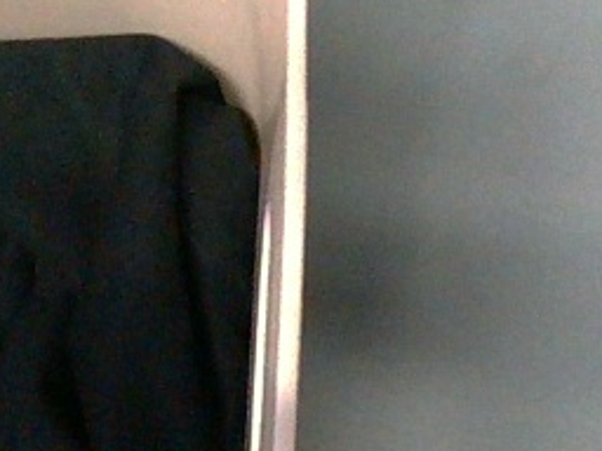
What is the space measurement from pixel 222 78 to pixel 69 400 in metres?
0.109

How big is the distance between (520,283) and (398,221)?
0.055 metres

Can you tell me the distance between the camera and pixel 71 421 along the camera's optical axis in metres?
0.272

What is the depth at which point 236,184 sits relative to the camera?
270 mm

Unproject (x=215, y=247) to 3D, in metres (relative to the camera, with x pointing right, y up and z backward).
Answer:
(-0.025, -0.007, -0.265)

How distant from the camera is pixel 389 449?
0.376 m

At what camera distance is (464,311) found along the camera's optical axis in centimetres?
38.6

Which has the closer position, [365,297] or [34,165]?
[34,165]

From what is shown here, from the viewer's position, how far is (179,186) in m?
0.271

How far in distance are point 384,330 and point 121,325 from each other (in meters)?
0.151

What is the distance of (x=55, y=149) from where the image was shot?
0.984 feet

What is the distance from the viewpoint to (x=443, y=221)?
1.284 ft

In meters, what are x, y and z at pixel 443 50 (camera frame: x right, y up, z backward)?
(0.059, 0.073, -0.403)

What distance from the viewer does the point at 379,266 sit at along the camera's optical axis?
1.271ft

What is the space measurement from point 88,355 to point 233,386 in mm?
43

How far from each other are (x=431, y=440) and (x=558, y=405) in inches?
2.09

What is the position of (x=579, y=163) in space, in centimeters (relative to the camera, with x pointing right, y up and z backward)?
(11.4, 2.5, -39.7)

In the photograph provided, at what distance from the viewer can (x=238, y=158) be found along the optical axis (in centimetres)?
27.2

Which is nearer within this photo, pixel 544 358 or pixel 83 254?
pixel 83 254

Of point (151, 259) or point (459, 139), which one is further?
point (459, 139)
